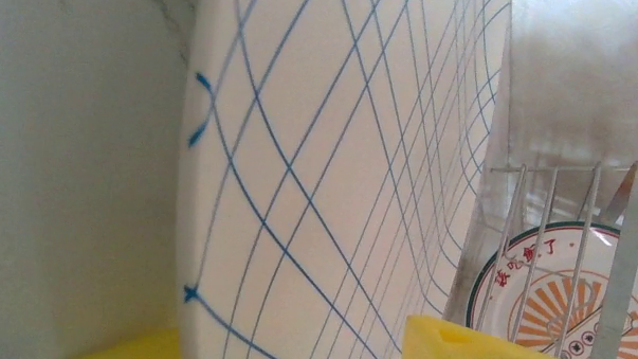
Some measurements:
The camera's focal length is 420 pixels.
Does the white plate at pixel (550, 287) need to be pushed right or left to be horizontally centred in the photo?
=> Left
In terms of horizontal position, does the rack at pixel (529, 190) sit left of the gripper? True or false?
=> False
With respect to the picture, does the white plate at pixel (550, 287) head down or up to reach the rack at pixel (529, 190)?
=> Up
